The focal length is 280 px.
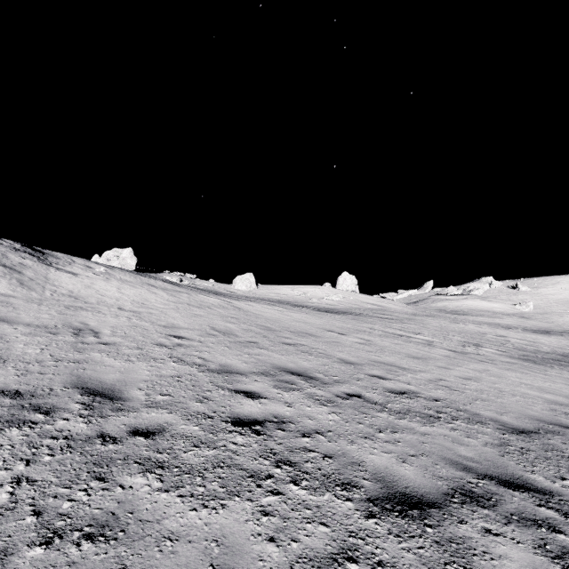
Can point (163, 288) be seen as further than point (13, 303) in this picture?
Yes

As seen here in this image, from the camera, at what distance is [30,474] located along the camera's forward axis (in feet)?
8.59

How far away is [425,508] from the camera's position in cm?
294

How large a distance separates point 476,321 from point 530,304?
48.0 metres

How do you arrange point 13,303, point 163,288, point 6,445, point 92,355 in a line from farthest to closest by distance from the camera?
point 163,288
point 13,303
point 92,355
point 6,445

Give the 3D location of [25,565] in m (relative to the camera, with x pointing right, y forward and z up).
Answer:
(-1.68, 1.84, -1.82)

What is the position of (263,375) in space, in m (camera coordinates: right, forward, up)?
(-0.47, 6.38, -2.04)

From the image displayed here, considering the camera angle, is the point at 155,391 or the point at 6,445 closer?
the point at 6,445

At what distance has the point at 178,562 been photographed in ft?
6.59

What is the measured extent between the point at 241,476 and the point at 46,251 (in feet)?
67.9

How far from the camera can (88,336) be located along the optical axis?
23.4 ft

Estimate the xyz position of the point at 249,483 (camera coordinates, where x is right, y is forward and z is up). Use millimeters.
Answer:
(-362, 2934, -2049)

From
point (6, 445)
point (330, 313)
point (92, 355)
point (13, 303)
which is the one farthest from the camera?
point (330, 313)

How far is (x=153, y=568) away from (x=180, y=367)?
14.1 ft

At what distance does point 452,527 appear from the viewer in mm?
2719

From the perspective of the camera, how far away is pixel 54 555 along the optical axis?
6.36 feet

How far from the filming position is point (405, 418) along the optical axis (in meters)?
5.29

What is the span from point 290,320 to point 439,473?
12.3 metres

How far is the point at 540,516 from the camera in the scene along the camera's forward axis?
121 inches

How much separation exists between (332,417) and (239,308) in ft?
39.1

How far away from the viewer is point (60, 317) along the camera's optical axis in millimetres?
8266

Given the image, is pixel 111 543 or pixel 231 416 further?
pixel 231 416

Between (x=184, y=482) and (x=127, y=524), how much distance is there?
24.1 inches
